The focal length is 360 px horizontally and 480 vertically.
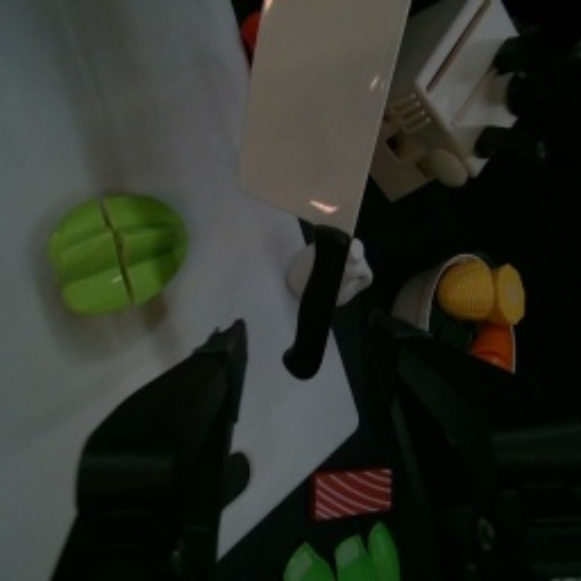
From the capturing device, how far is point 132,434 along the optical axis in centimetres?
7.6

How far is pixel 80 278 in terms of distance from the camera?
0.194 metres

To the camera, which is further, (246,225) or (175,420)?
(246,225)

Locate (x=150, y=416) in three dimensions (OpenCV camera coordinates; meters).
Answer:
(-0.032, 0.022, 0.082)

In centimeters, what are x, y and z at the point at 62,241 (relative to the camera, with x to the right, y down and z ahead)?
(-12.7, -2.1, 19.8)

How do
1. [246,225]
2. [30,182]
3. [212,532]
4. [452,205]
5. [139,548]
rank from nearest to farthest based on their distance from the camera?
[139,548] → [212,532] → [30,182] → [246,225] → [452,205]

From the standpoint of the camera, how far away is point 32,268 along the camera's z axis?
21.6 centimetres

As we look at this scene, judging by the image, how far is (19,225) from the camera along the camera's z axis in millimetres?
215

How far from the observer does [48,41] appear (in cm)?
23.6

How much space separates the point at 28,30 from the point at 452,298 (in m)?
0.347

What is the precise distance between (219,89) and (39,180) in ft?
0.452

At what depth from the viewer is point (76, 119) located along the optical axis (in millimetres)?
237

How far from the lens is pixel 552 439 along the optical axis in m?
0.072

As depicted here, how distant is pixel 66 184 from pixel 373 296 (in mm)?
249

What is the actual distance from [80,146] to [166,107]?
0.209 feet

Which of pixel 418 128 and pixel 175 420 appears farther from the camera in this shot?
pixel 418 128

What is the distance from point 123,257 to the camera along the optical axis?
0.653ft

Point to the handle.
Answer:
[316,307]
